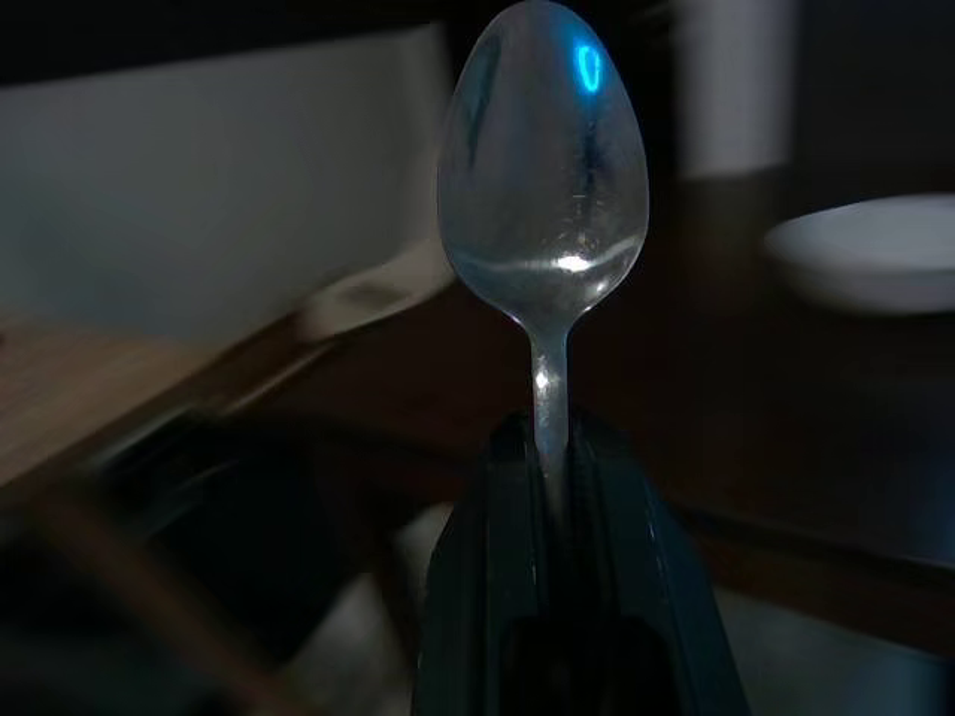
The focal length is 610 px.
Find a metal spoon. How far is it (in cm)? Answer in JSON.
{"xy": [546, 196], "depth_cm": 11.4}
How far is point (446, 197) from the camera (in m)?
0.122
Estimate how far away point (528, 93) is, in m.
0.114
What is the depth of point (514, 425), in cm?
9.9
